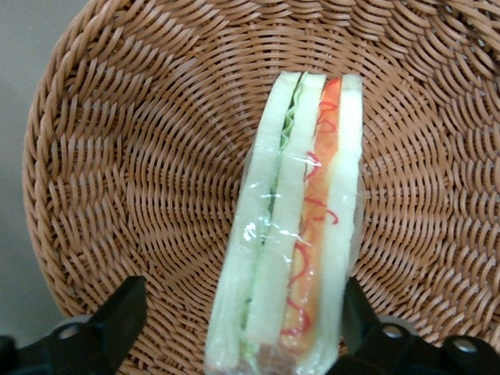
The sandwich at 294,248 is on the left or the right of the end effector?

right

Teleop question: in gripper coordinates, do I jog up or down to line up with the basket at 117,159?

up

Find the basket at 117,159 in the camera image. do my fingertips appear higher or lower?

lower

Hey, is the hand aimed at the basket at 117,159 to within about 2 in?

nope

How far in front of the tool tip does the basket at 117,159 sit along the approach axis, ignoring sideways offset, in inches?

3 in

